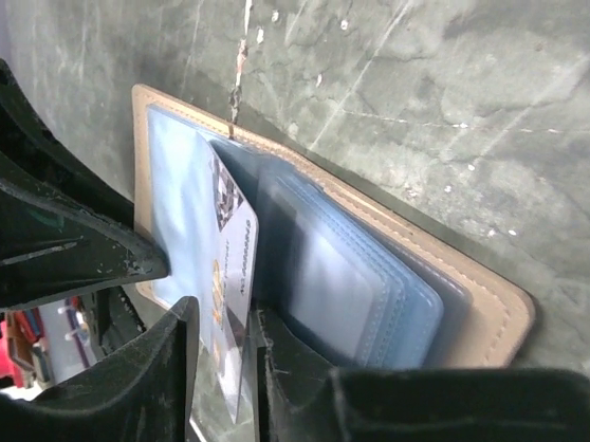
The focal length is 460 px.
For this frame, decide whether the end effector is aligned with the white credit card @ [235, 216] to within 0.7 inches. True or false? false
